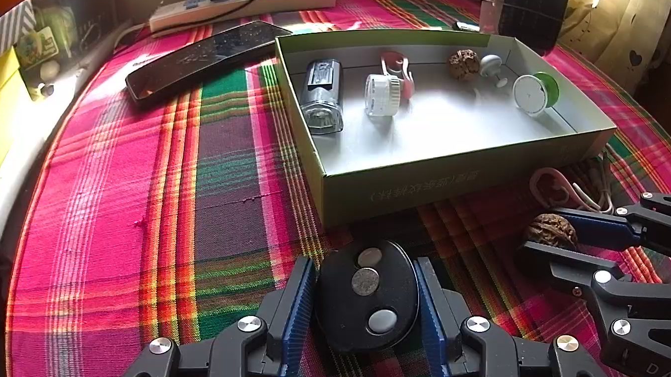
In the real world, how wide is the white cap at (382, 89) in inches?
0.9 in or so.
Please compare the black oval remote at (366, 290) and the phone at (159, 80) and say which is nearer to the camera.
I'd say the black oval remote.
